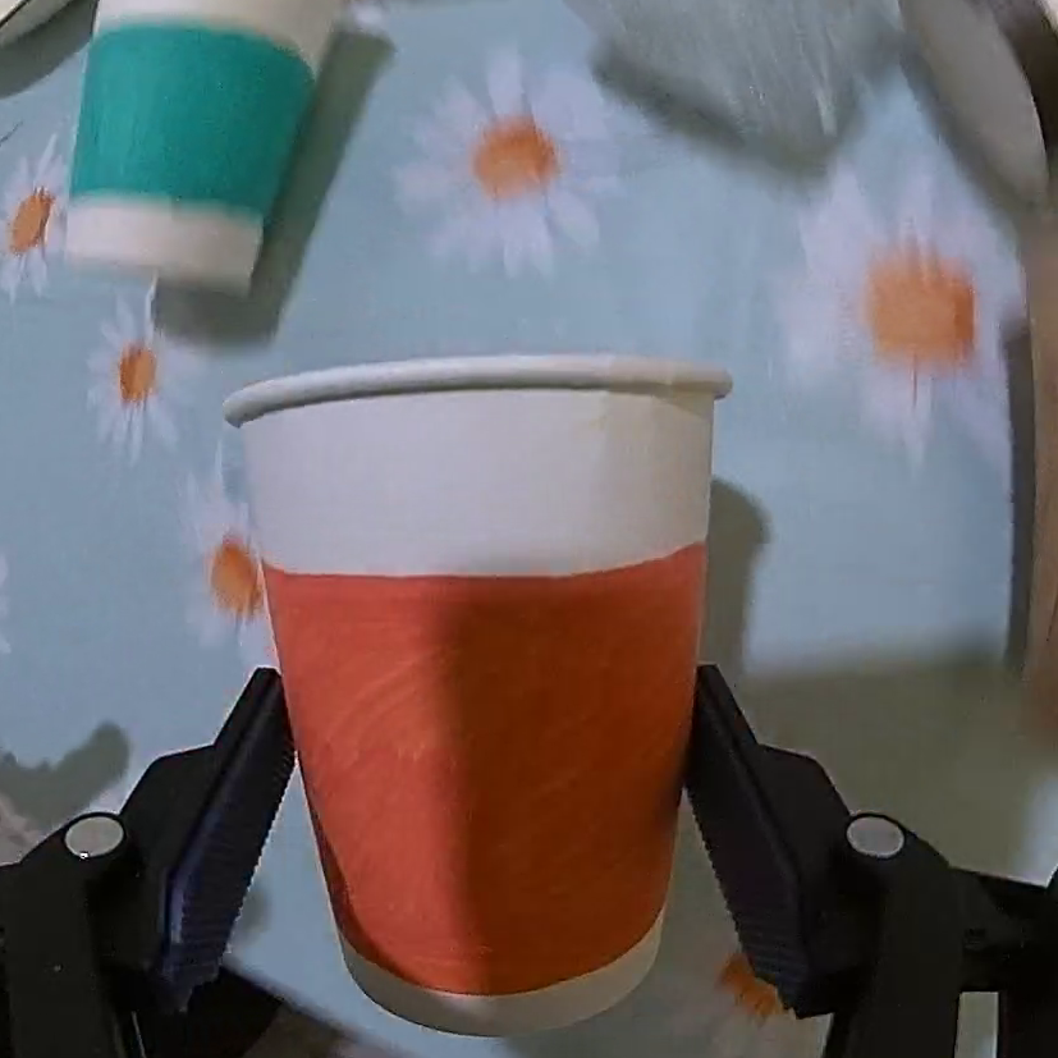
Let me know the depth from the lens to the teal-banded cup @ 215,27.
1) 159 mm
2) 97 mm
1

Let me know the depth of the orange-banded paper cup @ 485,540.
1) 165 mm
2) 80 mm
2

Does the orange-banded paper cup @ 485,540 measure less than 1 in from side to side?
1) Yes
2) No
2

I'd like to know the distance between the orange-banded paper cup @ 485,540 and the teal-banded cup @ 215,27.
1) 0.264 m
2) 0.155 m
2

